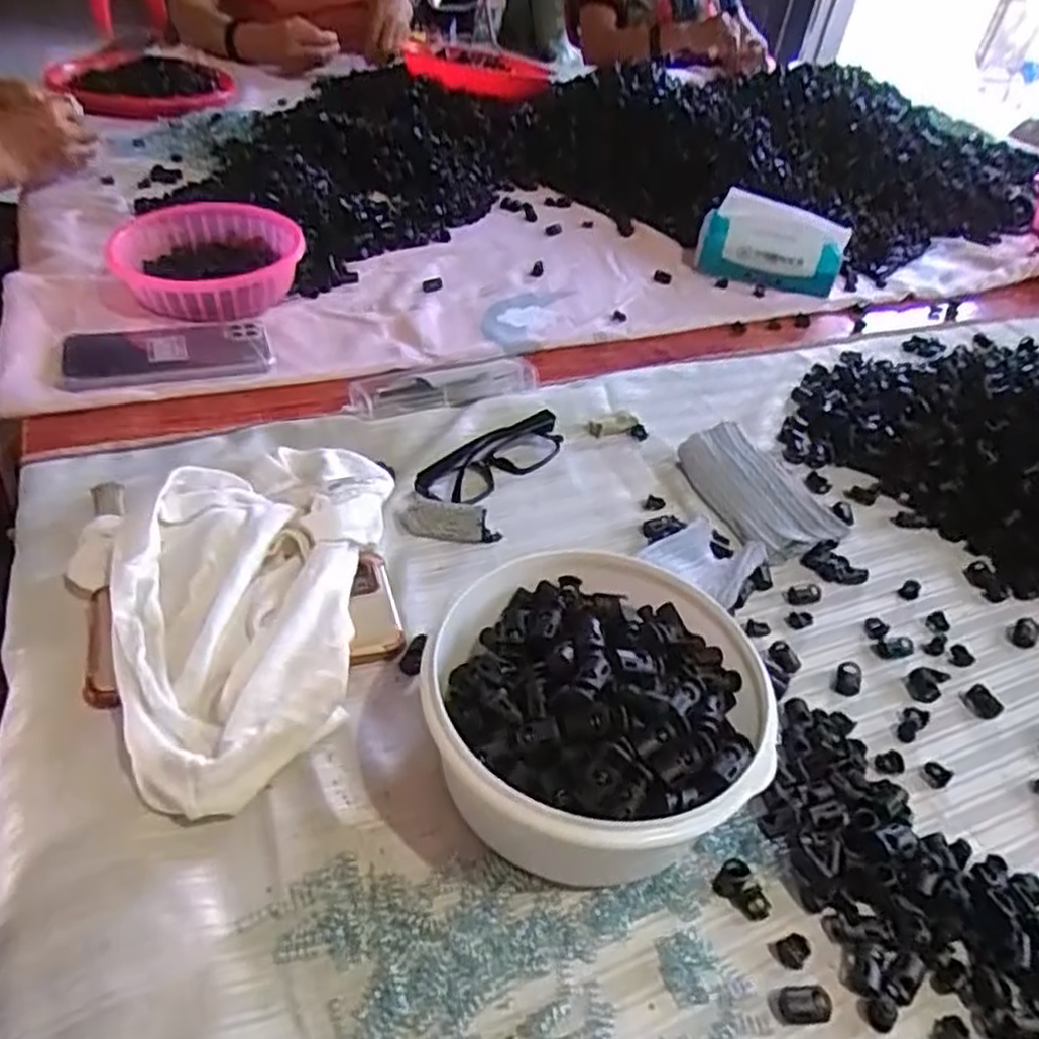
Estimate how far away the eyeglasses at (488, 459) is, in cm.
58.6
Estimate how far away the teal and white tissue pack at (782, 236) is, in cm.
93.1
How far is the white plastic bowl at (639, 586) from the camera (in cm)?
38.2
